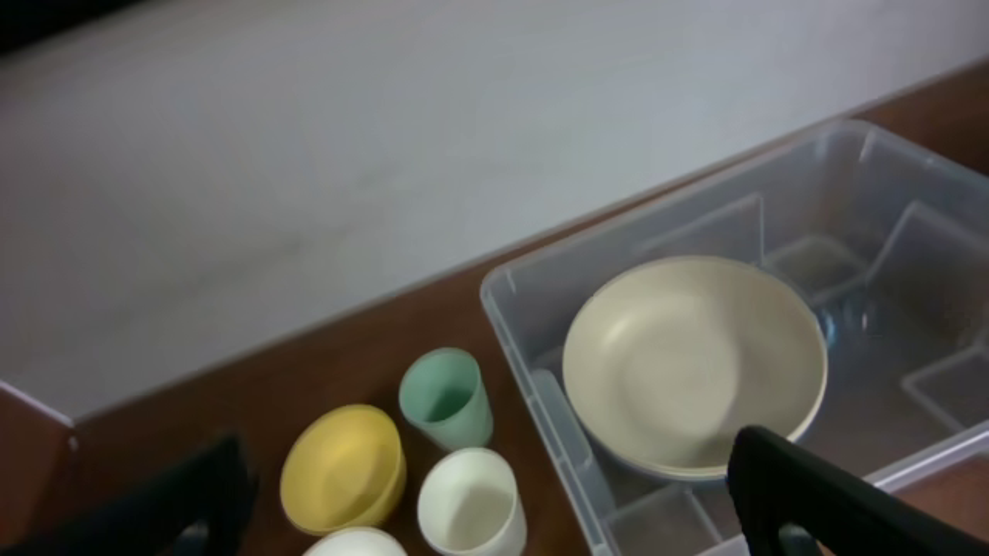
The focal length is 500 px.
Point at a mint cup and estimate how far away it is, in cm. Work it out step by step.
Position in the image: (441, 393)
Opposite edges: (401, 412), (484, 391)
Size in pixels = √((484 - 401)² + (412 - 391)²) = 86 px
Real size ≈ 7.7 cm
Distance from the camera = focal length · real size / size in pixels = 500 · 7.7 / 86 = 44.8 cm
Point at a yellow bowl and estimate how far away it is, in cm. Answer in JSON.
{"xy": [345, 464], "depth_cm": 50.7}
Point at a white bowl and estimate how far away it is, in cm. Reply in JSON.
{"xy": [696, 349], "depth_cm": 46.7}
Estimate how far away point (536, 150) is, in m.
0.594
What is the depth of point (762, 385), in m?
0.418
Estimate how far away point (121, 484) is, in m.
0.576
